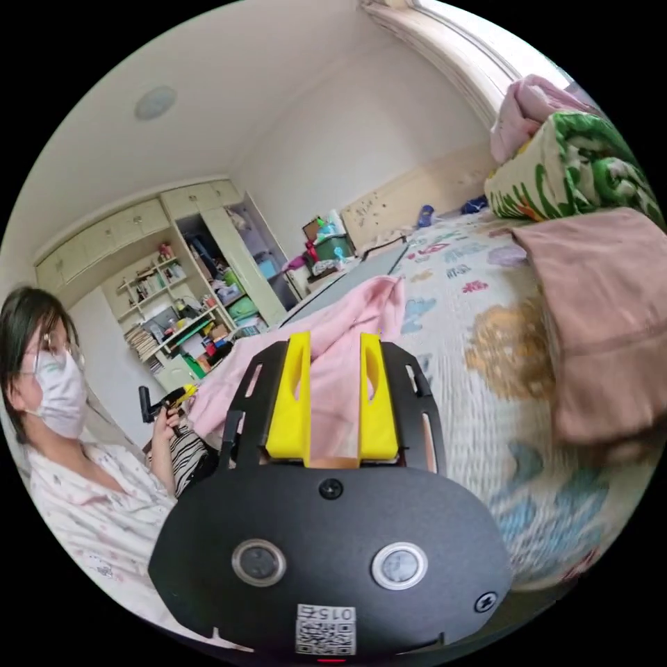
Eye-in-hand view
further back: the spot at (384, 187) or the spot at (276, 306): the spot at (276, 306)
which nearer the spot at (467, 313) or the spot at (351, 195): the spot at (467, 313)
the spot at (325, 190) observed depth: 242 centimetres
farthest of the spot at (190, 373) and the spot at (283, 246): the spot at (283, 246)
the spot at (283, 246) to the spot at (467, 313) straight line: 356 centimetres
